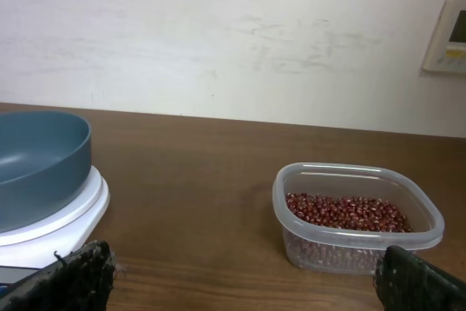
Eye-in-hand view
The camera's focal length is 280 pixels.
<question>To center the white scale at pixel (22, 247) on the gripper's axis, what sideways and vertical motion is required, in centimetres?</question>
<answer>Left by 21.8 cm, then down by 12.1 cm</answer>
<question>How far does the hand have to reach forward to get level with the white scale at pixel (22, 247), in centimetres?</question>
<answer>About 13.3 cm</answer>
